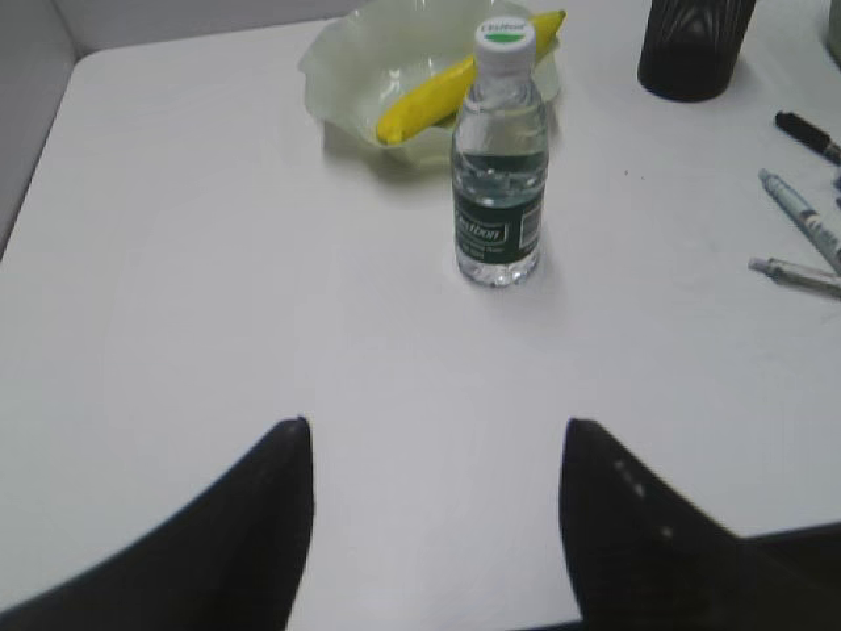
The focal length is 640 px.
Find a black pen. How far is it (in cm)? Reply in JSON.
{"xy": [816, 138], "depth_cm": 51.0}
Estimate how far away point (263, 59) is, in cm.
65.4
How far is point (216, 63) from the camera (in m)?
0.655
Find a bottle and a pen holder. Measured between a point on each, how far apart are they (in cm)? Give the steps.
Bottle: at (501, 145), depth ≈ 35.2 cm
Pen holder: at (693, 36), depth ≈ 51.5 cm
Difference in the image plane ≈ 21.0 cm
Depth difference = 51.5 − 35.2 = 16.3 cm
Distance = √(difference in the image plane² + depth difference²) = √(21.0² + 16.3²) = 26.6 cm
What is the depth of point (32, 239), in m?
0.508
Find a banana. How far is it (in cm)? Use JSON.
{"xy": [436, 99], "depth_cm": 53.0}
